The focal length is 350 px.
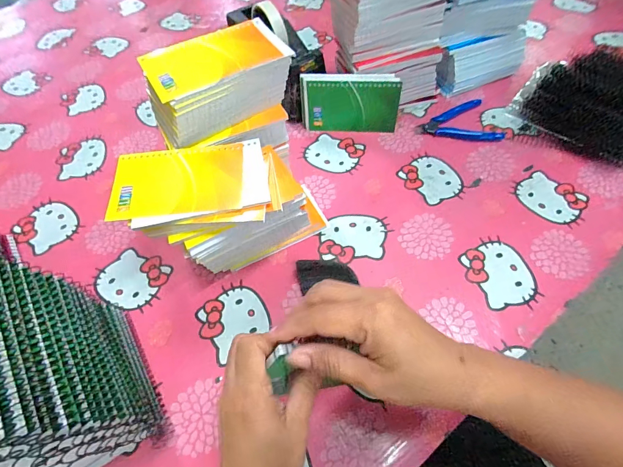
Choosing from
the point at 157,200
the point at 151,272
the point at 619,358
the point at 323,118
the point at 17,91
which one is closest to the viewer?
the point at 157,200

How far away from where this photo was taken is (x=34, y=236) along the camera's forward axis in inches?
18.08

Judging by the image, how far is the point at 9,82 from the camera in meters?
0.651

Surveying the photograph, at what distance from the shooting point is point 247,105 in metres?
0.379

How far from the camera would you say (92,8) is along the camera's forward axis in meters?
0.799

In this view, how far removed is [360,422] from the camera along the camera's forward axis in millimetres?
331

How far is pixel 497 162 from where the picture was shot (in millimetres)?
493

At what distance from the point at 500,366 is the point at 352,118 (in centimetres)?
40.0

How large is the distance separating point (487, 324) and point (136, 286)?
1.318ft

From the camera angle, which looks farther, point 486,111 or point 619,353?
point 619,353

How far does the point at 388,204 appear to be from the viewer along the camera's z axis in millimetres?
465

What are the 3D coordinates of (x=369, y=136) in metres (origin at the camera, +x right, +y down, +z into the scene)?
(0.089, -0.149, 0.535)

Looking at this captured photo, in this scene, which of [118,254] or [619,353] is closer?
[118,254]

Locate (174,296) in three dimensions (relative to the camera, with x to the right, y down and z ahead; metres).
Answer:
(-0.160, 0.074, 0.409)

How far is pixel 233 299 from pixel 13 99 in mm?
593

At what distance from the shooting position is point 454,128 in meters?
0.523

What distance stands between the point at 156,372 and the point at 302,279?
17.9cm

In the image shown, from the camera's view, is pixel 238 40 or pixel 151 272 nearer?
pixel 238 40

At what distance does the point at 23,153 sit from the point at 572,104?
82.8 centimetres

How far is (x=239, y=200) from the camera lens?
33.7 centimetres

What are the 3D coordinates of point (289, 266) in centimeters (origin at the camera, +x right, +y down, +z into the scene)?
(-2.7, 3.9, 42.1)

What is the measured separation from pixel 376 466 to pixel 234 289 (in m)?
0.228

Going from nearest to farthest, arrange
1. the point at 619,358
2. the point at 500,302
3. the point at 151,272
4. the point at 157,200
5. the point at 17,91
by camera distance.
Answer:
the point at 157,200
the point at 500,302
the point at 151,272
the point at 17,91
the point at 619,358
